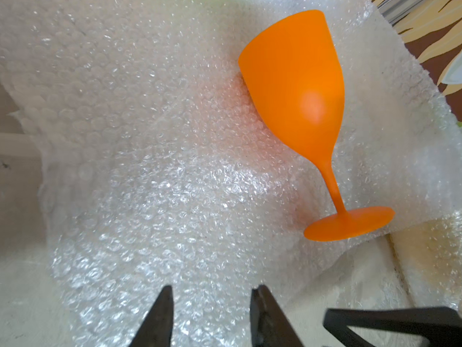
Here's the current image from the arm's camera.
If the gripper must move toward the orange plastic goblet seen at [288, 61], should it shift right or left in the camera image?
right
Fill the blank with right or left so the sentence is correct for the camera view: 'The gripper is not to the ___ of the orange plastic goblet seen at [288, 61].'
right
